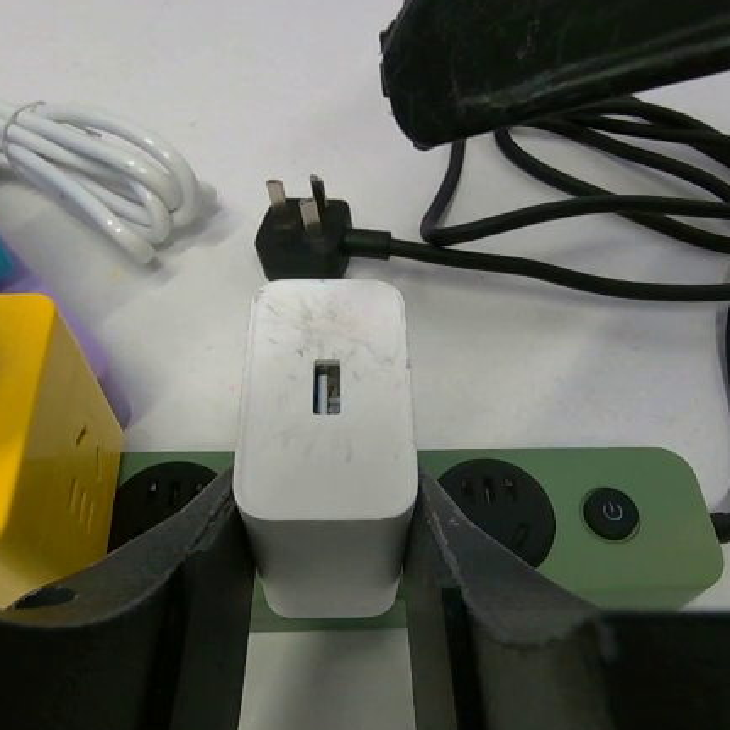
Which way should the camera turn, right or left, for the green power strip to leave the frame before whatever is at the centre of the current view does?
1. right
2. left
2
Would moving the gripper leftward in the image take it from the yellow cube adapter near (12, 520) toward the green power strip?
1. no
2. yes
1
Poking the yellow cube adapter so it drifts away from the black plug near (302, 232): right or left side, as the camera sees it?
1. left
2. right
2
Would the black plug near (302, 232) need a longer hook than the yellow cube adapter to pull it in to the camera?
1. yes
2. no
1
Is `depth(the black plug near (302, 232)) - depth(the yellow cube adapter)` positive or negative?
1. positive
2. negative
1
